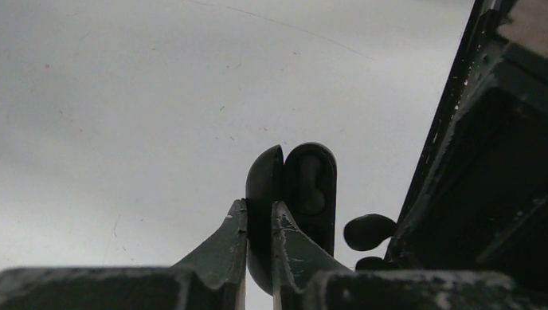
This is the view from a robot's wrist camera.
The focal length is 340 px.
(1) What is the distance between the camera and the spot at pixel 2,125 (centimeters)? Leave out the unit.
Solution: 39.2
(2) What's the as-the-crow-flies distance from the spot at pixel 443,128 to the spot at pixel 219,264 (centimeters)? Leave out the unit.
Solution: 40.8
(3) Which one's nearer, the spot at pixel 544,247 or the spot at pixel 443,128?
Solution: spot at pixel 544,247
